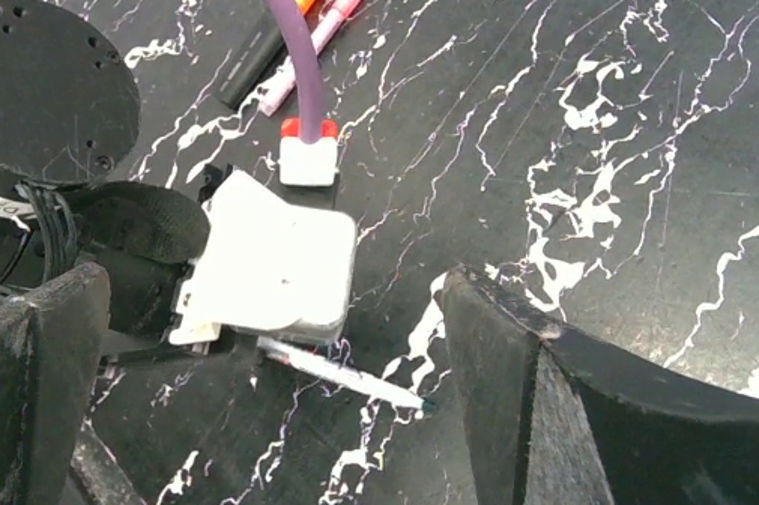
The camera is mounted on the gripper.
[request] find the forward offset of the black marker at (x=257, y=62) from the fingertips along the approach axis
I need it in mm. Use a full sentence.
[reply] The approach depth from the fingertips to the black marker at (x=257, y=62) is about 270 mm.
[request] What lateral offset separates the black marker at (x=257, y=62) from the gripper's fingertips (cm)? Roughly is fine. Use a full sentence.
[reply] In the left-right direction, the black marker at (x=257, y=62) is displaced from the claw by 2 cm to the left.
